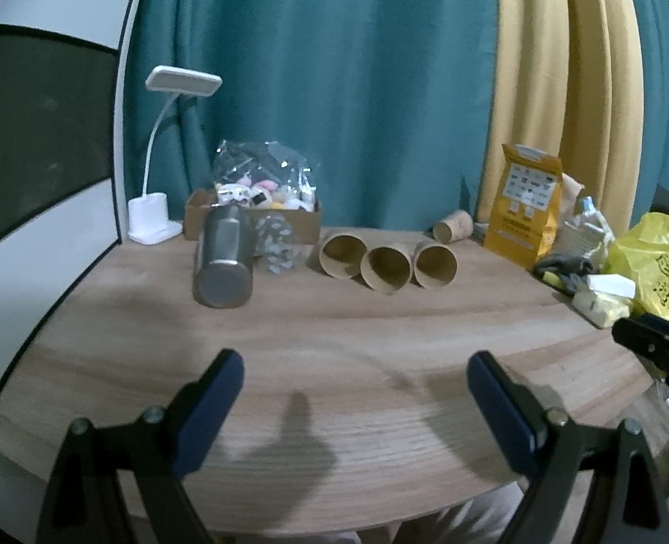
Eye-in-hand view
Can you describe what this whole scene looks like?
A light wooden table with a curved edge stands in front of teal and yellow curtains, with various items along its far side, including a white lamp, a grey metallic cylinder, brown cardboard tubes and an orange-yellow bag. Two dark gripper arms reach in from the bottom corners. The middle of the table is mostly clear.

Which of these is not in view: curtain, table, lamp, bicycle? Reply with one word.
Bicycle

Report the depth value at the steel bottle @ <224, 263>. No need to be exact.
32 centimetres

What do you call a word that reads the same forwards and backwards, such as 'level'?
A word that reads the same in both directions is called a palindrome.

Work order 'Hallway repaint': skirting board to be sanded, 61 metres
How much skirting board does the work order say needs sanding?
The work order lists 61 metres of skirting board for sanding.

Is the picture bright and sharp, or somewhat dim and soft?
It is somewhat dim and a little soft, though the main objects are still easy to make out.

